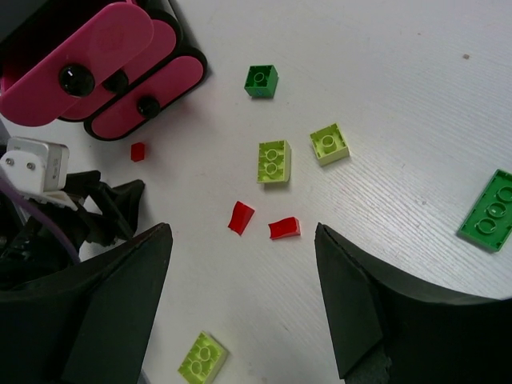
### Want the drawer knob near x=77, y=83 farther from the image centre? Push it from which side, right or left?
right

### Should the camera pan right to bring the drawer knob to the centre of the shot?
no

